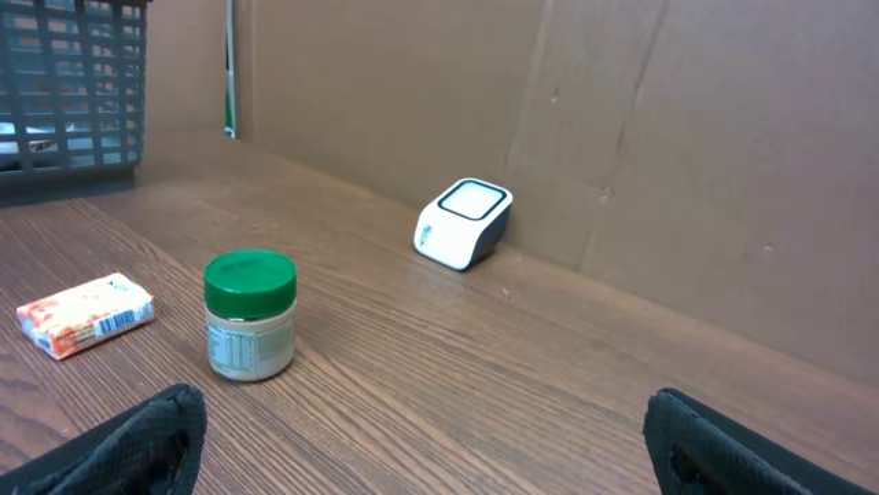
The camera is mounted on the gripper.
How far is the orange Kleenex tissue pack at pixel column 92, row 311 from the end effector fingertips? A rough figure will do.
Approximately 38 centimeters.
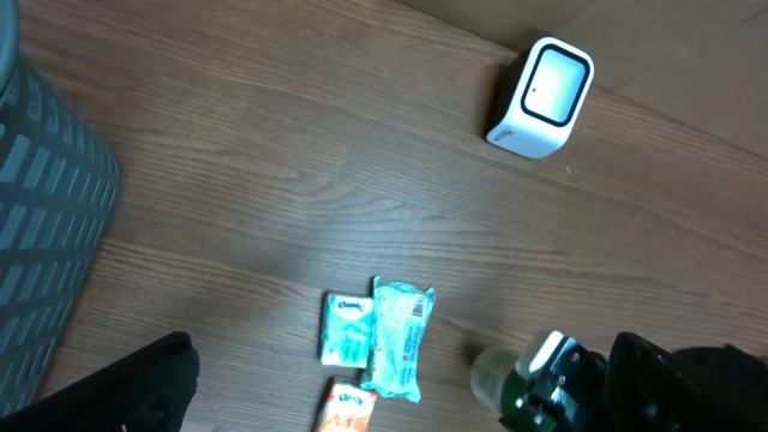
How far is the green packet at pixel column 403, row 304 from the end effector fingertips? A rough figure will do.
Approximately 36 centimeters.
